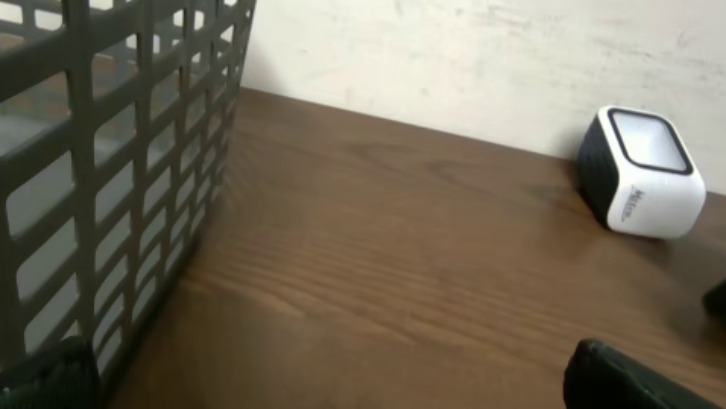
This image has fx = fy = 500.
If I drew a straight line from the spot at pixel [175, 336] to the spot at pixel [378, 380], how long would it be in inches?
approximately 4.9in

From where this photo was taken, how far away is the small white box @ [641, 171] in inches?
approximately 18.6in

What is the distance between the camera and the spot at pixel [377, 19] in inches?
approximately 22.1in

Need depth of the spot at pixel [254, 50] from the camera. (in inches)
approximately 23.6in

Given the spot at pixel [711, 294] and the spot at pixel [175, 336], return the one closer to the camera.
the spot at pixel [175, 336]

